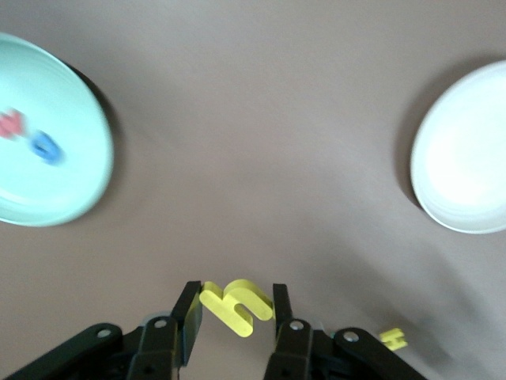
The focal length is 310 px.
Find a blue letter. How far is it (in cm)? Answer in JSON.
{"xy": [47, 149], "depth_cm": 33.9}
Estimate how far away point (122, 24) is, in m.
0.311
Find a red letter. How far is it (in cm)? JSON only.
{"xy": [12, 124], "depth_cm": 32.9}
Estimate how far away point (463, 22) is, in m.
0.325
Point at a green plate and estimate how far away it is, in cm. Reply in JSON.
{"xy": [71, 158], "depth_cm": 34.8}
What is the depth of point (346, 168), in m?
0.372
